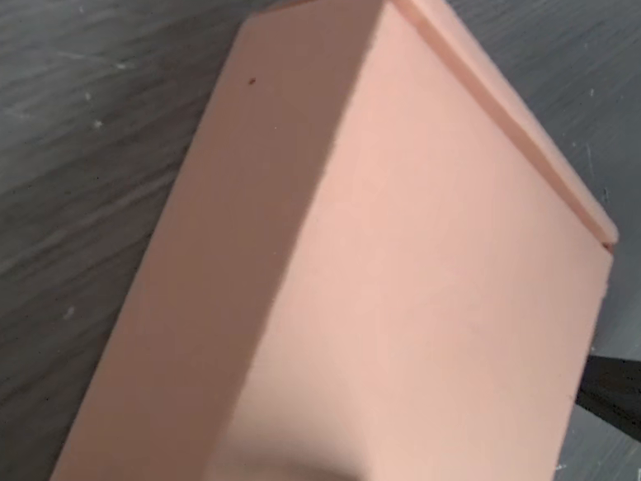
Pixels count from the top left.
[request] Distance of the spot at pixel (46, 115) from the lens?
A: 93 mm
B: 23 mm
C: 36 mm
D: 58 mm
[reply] A
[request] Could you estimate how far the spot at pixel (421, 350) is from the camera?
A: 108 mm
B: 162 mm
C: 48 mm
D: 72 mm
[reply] A
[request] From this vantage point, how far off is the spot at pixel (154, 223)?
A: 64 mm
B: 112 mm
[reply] B
